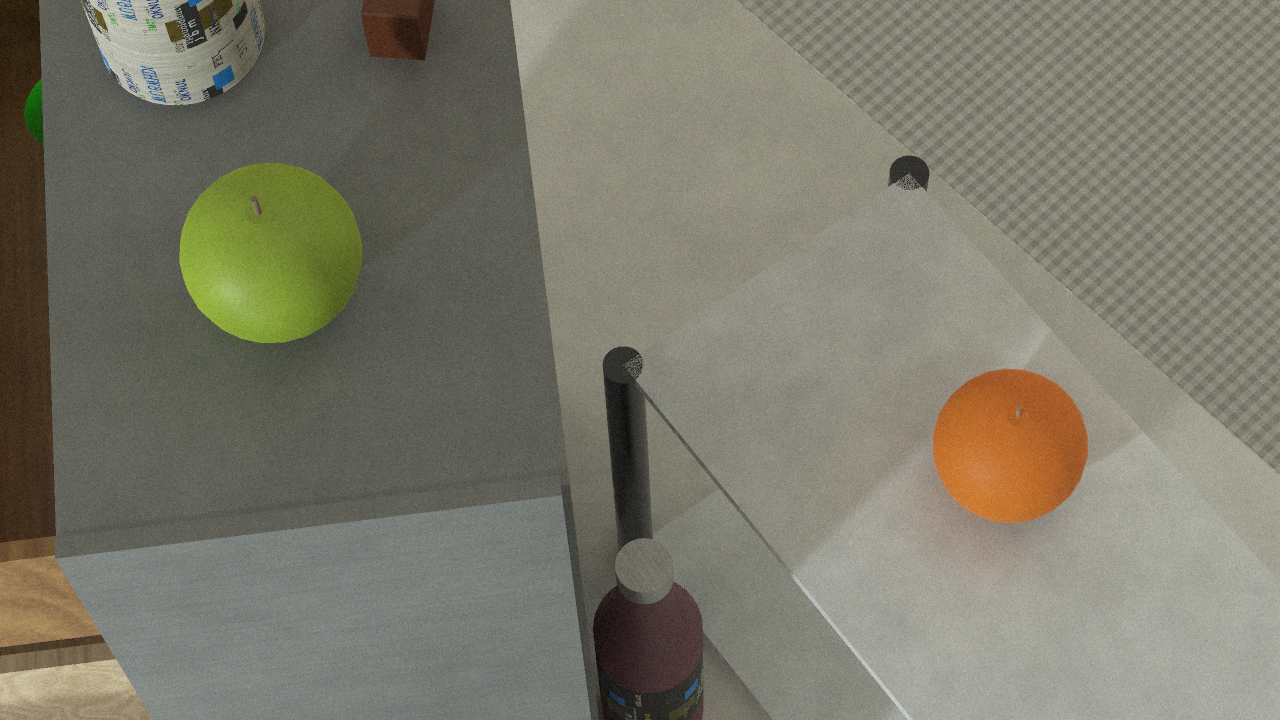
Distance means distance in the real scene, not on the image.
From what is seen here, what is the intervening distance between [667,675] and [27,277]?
1.467 ft

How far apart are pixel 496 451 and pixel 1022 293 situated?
761 mm

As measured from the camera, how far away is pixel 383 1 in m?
1.042

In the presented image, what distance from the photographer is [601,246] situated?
1710 mm

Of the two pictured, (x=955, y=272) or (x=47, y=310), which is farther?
(x=955, y=272)

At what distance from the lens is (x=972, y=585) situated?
1325 millimetres

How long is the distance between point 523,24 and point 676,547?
1.292 ft

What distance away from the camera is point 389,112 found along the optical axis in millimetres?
1057

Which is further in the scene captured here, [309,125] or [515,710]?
[515,710]

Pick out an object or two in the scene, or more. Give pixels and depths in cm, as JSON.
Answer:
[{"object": "bottle", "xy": [648, 640], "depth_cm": 141.5}]

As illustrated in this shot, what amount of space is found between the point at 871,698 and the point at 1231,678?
31.0 centimetres

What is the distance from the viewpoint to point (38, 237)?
1.168m

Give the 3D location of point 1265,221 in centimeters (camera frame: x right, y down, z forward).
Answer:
(57.0, -12.6, 242.4)

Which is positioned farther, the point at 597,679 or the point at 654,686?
the point at 597,679

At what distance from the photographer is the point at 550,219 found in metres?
1.720

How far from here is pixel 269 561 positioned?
1005 millimetres

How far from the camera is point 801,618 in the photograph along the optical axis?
1589 millimetres

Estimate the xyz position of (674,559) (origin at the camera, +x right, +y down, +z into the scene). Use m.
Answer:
(0.021, 0.121, 1.608)
